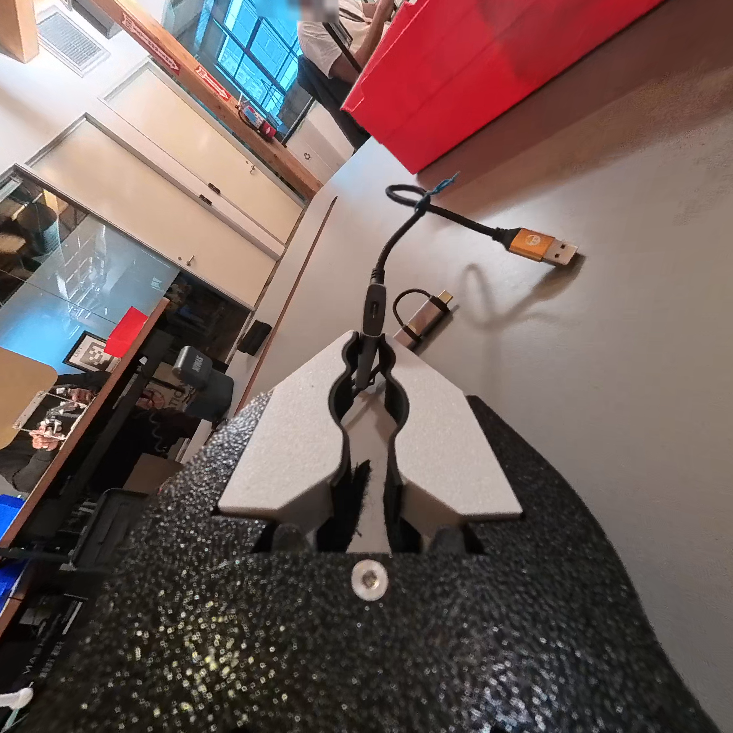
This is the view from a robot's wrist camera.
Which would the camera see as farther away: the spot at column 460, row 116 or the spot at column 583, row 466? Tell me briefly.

My answer is the spot at column 460, row 116.

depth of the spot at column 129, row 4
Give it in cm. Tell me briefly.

Maybe 244.9 cm.

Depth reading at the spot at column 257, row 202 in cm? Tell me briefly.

Roughly 447.0 cm from the viewpoint.

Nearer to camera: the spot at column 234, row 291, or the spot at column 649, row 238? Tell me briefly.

The spot at column 649, row 238 is nearer.

